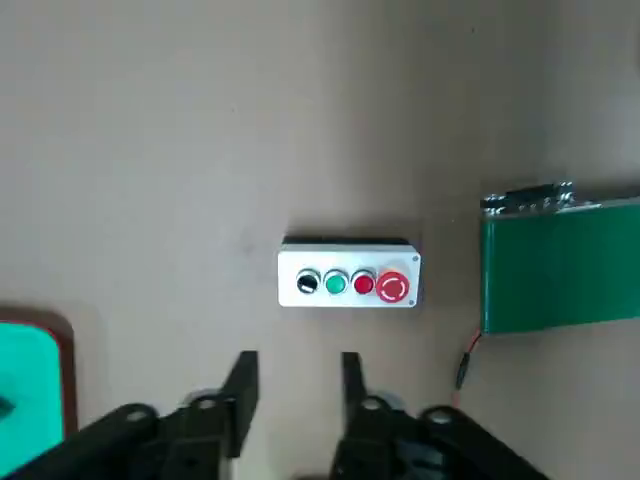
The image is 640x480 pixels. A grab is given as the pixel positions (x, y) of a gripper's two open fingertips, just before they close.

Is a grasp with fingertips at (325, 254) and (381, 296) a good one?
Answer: No

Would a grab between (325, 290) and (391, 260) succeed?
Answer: No

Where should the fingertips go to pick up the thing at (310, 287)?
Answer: [[348, 308], [360, 240]]

